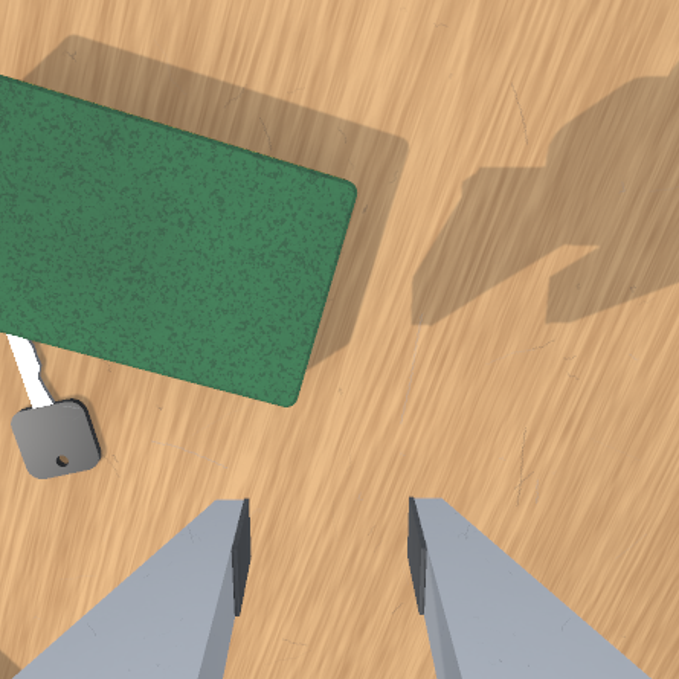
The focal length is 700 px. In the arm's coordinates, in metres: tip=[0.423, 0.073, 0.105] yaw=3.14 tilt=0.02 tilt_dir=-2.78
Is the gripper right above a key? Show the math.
Key: at (51, 423)
Where the gripper would land: (323, 403)
Gap right in the image ≈ -0.086 m
Gap up in the image ≈ -0.004 m
Image right, in the arm's axes = (cos(yaw), sin(yaw)) = (cos(3.14), sin(3.14)) = (-1.000, 0.002)
Image up, in the arm's axes = (-sin(yaw), cos(yaw)) = (-0.002, -1.000)
Move = gap right * image right + gap up * image up = -0.086 * (-1.000, 0.002) + (-0.004) * (-0.002, -1.000) = (0.086, 0.004) m
Goal = tip + move = (0.423, 0.073) + (0.086, 0.004) = (0.509, 0.077) m
Distance to move = sqrt(0.086^2 + 0.004^2) = 0.086 m
Lined up (within 0.02 m)? 0.086 >= 0.02, so no
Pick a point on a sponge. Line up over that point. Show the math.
Sponge: at (139, 241)
Where the gripper would land: (323, 403)
Gap right in the image ≈ -0.048 m
Gap up in the image ≈ 0.055 m
Image right, in the arm's axes = (cos(yaw), sin(yaw)) = (cos(3.14), sin(3.14)) = (-1.000, 0.002)
Image up, in the arm's axes = (-sin(yaw), cos(yaw)) = (-0.002, -1.000)
Move = gap right * image right + gap up * image up = -0.048 * (-1.000, 0.002) + 0.055 * (-0.002, -1.000) = (0.048, -0.055) m
Goal = tip + move = (0.423, 0.073) + (0.048, -0.055) = (0.471, 0.018) m
Distance to move = sqrt(0.048^2 + (-0.055)^2) = 0.073 m
Lined up already (within 0.02 m)? 0.073 >= 0.02, so no
